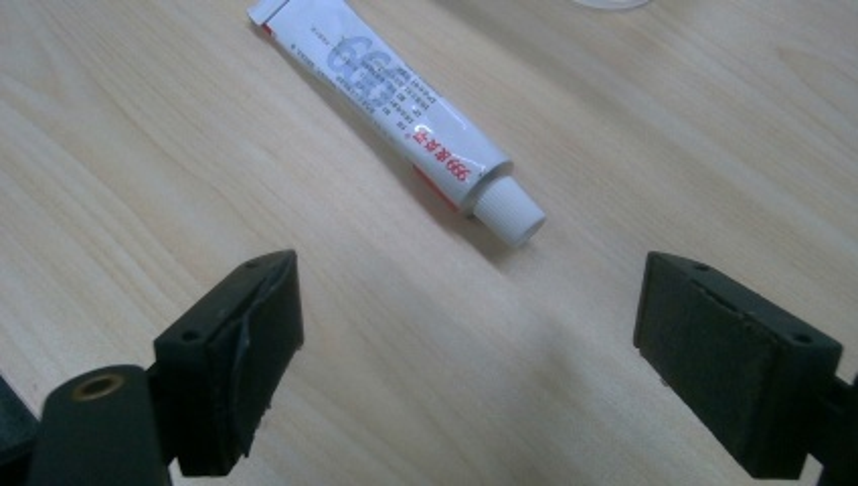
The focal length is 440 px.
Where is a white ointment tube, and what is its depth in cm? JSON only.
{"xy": [316, 27], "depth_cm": 14.9}
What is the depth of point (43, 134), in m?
0.145
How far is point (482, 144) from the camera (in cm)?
12.1
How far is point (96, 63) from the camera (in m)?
0.154
